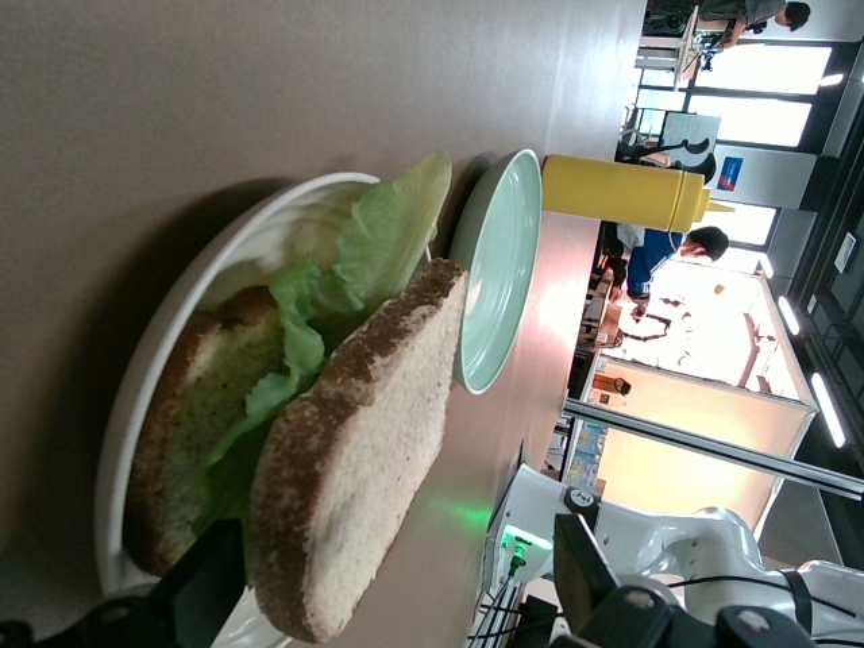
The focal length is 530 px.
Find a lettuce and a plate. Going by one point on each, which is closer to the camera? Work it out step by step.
Lettuce: pixel (382, 242), depth ≈ 20.7 cm
Plate: pixel (496, 236), depth ≈ 45.4 cm
Comparison: 20.7 < 45.4
Answer: lettuce
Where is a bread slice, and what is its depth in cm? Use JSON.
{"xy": [353, 448], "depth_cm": 14.6}
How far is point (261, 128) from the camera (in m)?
0.18
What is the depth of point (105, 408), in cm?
15.0
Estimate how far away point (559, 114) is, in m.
0.60
